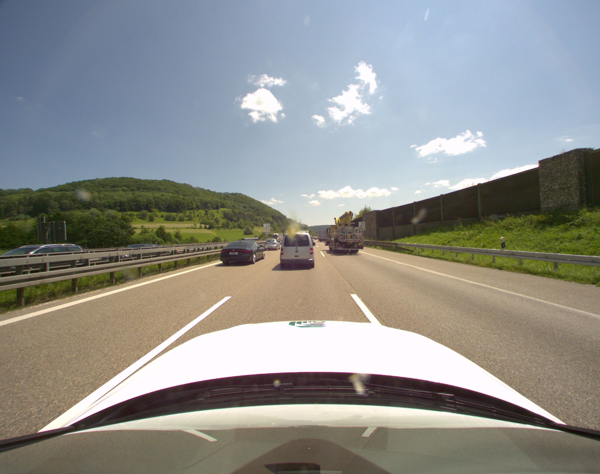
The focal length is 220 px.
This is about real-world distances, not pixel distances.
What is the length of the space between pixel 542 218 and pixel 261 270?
16225mm

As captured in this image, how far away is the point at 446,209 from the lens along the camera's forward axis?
943 inches

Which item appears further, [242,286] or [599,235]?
[599,235]

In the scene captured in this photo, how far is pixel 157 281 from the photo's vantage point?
8348 millimetres

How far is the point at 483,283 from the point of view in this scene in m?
6.94

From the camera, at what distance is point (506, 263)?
9998 mm

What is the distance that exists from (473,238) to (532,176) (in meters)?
5.28

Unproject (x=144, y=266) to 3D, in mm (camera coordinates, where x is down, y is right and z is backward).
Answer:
(1281, -6802, -9560)

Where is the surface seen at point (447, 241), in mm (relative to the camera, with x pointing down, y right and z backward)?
(475, 12491, -19602)

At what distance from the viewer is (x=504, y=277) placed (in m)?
7.89

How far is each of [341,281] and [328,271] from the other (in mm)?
2470

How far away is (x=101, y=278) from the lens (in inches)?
323

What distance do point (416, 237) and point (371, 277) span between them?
2091cm

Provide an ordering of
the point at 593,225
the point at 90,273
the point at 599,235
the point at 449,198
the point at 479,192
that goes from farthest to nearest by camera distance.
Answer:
1. the point at 449,198
2. the point at 479,192
3. the point at 593,225
4. the point at 599,235
5. the point at 90,273

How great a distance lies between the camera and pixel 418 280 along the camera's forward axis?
760 cm

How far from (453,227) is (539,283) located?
1634cm

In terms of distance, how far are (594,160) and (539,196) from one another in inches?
125

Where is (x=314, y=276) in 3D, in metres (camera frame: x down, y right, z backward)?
(1.58, 0.41, -8.78)

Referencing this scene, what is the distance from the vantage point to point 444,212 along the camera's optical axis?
24.3 meters

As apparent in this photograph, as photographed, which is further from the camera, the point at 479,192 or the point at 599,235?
the point at 479,192

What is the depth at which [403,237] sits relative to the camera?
32097mm

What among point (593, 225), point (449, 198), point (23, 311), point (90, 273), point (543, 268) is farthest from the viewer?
point (449, 198)

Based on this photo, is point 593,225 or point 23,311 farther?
point 593,225
